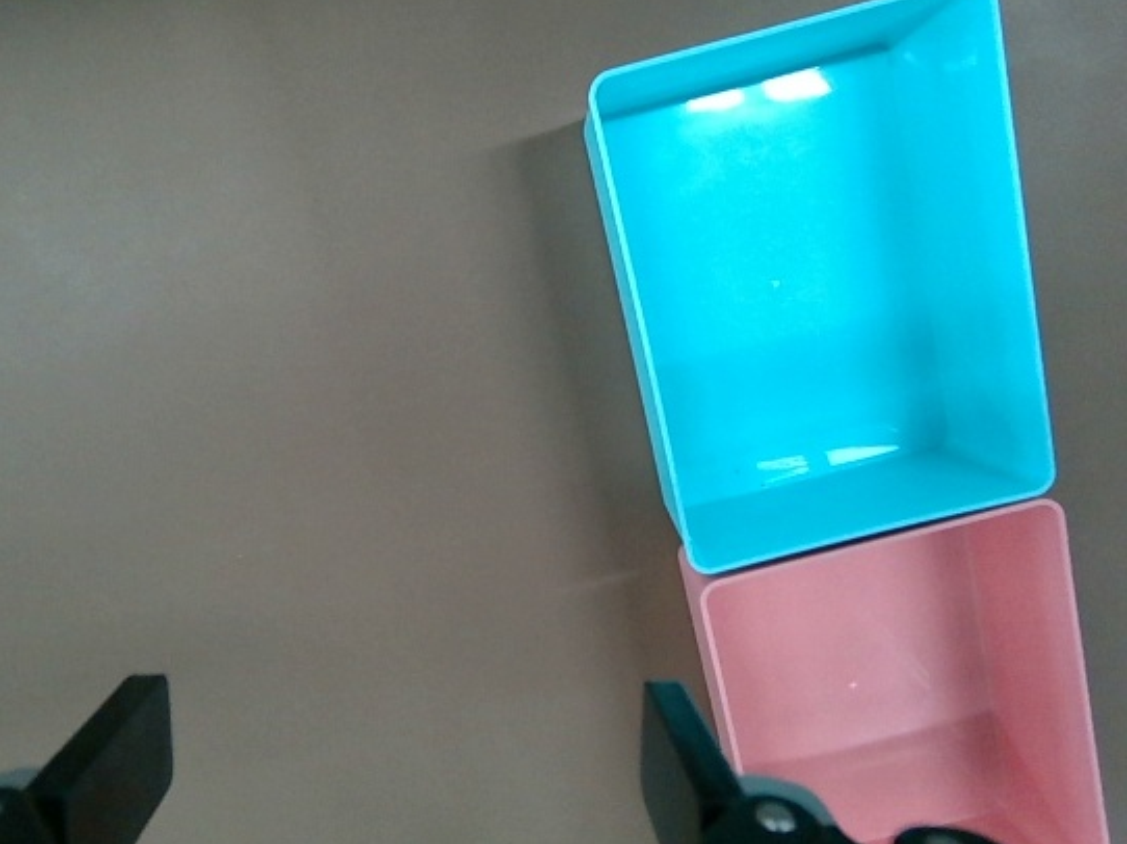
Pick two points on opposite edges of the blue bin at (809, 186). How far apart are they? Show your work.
Real size ~ 32.1 cm
Opposite edges: (782, 26), (892, 529)
Size in pixels = sqrt((892 - 782)**2 + (529 - 26)**2) = 515 px
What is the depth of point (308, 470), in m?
0.61
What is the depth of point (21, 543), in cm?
62.2
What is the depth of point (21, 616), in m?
0.63
